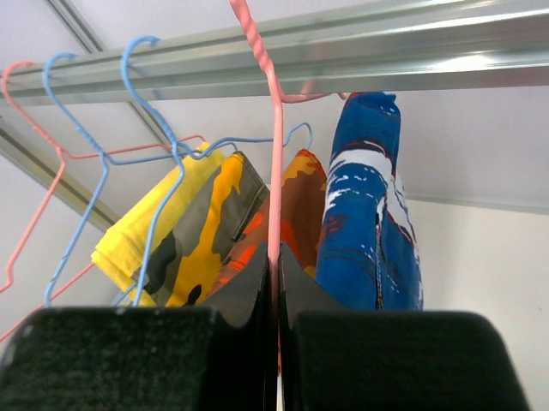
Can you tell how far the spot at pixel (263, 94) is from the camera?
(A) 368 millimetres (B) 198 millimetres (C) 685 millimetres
(B) 198 millimetres
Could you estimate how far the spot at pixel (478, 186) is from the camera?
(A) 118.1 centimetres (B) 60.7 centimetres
(B) 60.7 centimetres
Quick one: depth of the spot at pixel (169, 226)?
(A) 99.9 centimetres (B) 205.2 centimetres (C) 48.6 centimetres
(C) 48.6 centimetres
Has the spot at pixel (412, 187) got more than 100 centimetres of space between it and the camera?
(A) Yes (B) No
(B) No
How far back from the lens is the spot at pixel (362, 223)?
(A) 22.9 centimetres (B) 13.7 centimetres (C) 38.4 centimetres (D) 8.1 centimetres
(A) 22.9 centimetres
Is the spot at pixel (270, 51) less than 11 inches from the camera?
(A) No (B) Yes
(B) Yes
